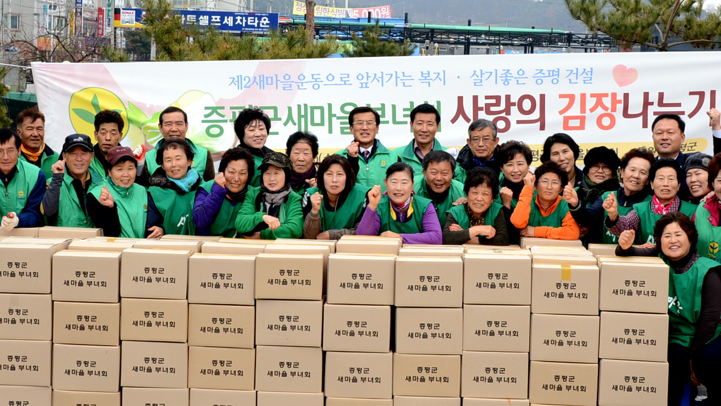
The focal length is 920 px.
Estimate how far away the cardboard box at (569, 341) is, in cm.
428.9
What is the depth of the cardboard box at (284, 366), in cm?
440.6
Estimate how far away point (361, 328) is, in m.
4.355
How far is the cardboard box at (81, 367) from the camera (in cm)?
445.7
